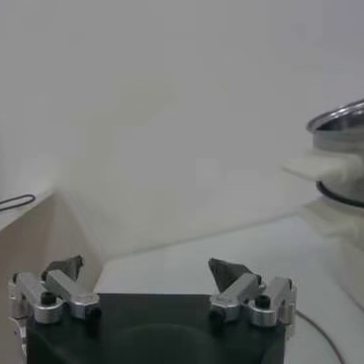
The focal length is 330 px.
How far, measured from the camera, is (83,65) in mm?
679

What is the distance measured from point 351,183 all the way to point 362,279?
0.117m

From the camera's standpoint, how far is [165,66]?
0.681m

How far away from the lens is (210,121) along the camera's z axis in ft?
2.301

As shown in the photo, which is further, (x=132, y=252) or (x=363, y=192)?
(x=132, y=252)

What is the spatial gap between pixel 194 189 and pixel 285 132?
220 millimetres

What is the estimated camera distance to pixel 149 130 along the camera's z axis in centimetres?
70.4

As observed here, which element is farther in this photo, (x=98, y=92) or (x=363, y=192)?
(x=98, y=92)

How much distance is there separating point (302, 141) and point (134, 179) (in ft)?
1.176

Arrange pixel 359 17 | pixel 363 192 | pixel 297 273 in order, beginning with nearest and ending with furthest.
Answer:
pixel 363 192
pixel 297 273
pixel 359 17

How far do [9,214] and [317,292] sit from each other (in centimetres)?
50.1

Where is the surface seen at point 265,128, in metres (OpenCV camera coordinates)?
(0.169, -0.109, 0.705)

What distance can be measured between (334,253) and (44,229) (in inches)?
23.70

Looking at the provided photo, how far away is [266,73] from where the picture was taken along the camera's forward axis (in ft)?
2.246

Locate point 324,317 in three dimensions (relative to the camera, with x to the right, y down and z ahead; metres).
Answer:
(0.172, 0.165, 0.425)

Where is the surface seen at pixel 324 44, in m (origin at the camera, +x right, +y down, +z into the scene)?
(0.273, -0.267, 0.675)

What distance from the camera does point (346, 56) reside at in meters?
0.679

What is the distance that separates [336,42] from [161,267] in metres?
0.556

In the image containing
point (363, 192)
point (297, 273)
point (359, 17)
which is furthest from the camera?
point (359, 17)

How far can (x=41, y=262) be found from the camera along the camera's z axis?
2.511 feet

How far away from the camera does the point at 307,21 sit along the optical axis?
2.189ft

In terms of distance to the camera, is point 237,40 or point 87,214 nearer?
point 237,40

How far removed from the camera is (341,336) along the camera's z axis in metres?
0.390
